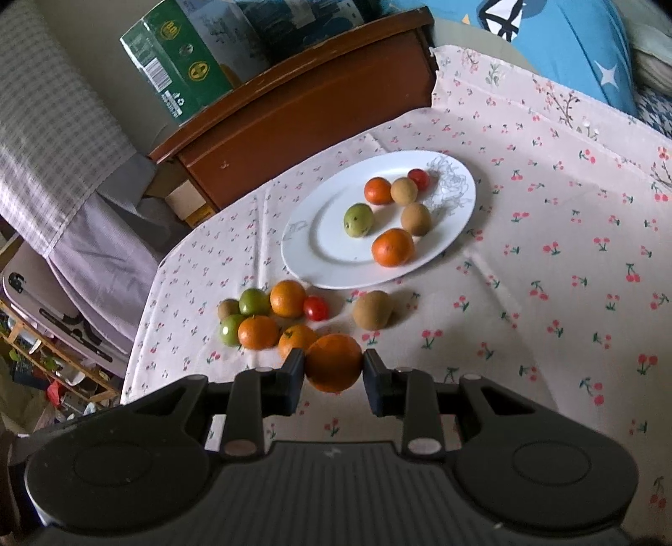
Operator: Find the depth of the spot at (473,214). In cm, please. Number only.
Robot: 25.1
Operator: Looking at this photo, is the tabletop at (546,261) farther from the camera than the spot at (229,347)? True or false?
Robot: false
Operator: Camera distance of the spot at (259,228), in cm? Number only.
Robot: 41.1
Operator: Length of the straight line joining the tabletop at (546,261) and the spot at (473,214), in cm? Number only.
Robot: 8.4
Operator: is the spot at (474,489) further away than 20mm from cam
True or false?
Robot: true
